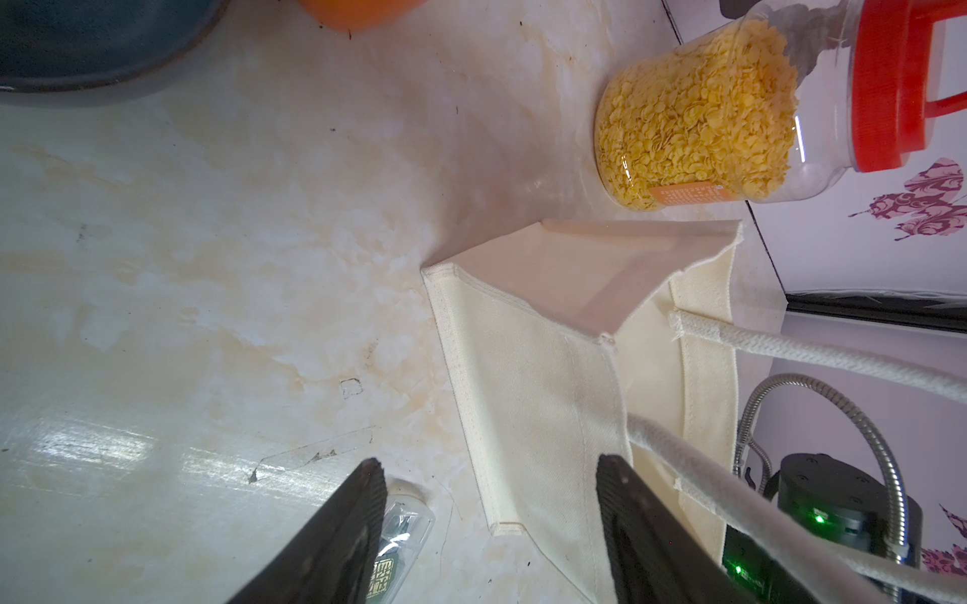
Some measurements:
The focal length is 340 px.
how far is the jar near (790, 99) in front of gripper along the direction its pointing
[A] 11 inches
[B] 8 inches
[B]
How far across, left or right, is the jar near (790, 99) from the jaws?
[A] left: 8 inches
[B] right: 8 inches
[B]
Vertical offset of the jar near (790, 99) w.r.t. gripper axis, gripper frame.
[A] down: 4 inches
[B] up: 4 inches
[B]
